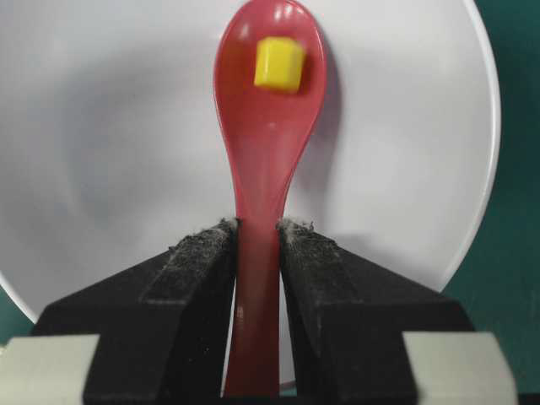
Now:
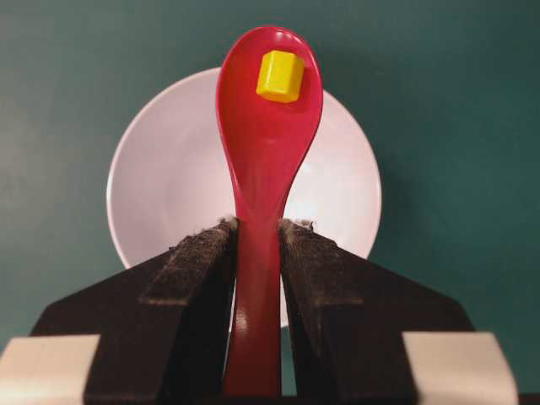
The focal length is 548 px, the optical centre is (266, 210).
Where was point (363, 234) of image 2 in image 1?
[458, 183]
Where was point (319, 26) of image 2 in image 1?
out of view
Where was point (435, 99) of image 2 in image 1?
out of view
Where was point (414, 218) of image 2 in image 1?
[536, 121]
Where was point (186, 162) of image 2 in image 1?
[120, 72]
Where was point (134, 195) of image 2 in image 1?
[21, 150]
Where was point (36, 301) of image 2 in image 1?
out of view
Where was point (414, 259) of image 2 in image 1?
[538, 194]
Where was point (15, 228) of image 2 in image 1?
out of view
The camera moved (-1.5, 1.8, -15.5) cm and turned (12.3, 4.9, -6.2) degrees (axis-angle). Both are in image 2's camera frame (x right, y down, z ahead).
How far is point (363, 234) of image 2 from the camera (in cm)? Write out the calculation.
Match in image 1: (458, 183)
Lens distortion: small
Corrected for the turn = (458, 183) rotated by (-12.3, -4.9, 6.2) degrees = (405, 319)
Disparity in y = 319 - 234 = 85 px
Pixels from centre = 319 - 210 = 109 px
Depth = (focal length × move down - pixels from centre × move ahead) / disparity = (548 × 1.8 - 109 × (-15.5)) / 85 = (986.4 - (-1689.5)) / 85 = 2675.9 / 85 = 31.5 cm
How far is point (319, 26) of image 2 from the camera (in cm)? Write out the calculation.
Match in image 1: out of view, so can't triangulate
Estimated depth ≈ 40.6 cm
